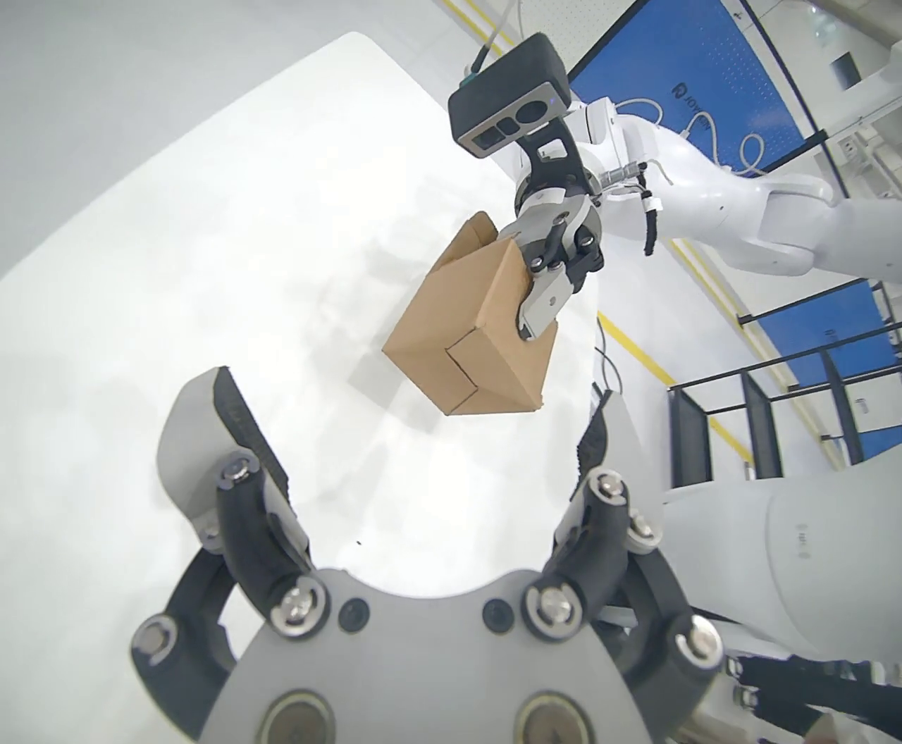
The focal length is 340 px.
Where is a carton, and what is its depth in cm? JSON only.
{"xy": [470, 332], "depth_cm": 17.8}
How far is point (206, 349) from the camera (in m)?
0.251
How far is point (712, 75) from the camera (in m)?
1.965
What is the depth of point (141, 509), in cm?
20.2
